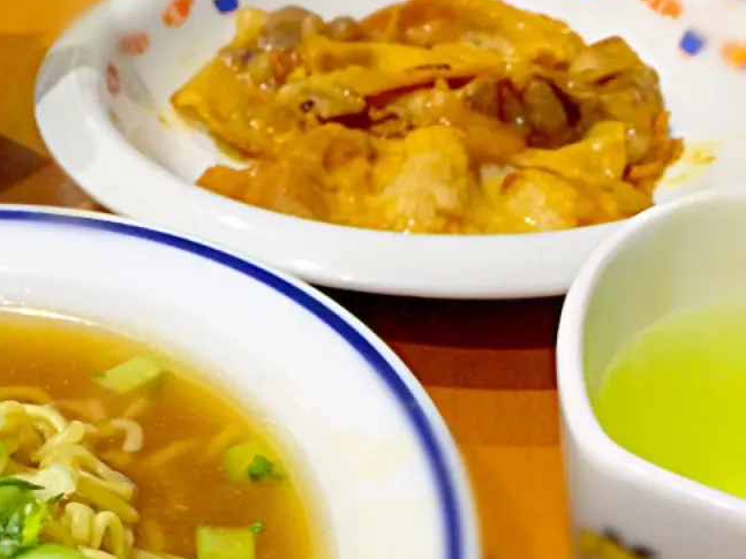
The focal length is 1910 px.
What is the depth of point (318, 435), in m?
0.422
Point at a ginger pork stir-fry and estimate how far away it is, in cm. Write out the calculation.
Location: (435, 119)
Edge pixels: (174, 100), (678, 141)
Apparent span = √((678 - 174)² + (141 - 100)²) = 506 px
True span ≈ 14.5 cm
Distance from the camera = focal length · true span / apparent span = 1910 · 14.5 / 506 = 54.7 cm
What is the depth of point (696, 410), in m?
0.390
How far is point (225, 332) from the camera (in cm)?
45.5
